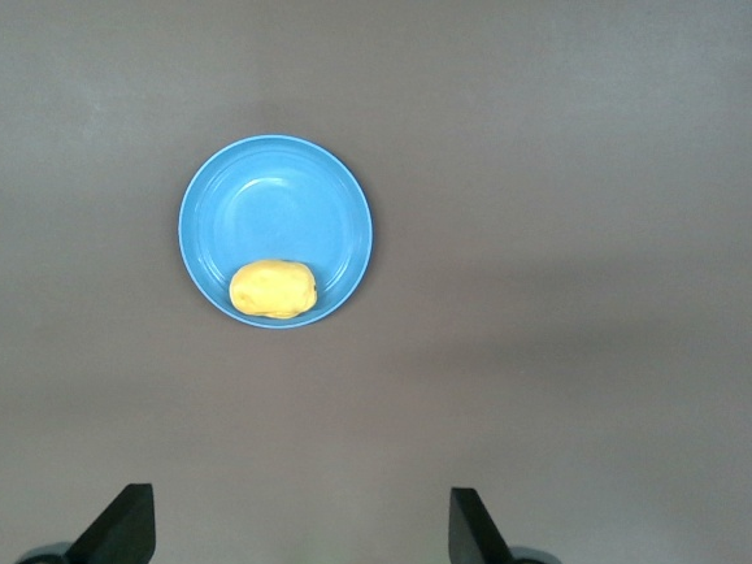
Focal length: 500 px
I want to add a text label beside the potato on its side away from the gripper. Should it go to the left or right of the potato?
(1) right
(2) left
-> (2) left
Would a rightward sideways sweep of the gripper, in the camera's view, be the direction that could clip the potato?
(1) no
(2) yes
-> (1) no
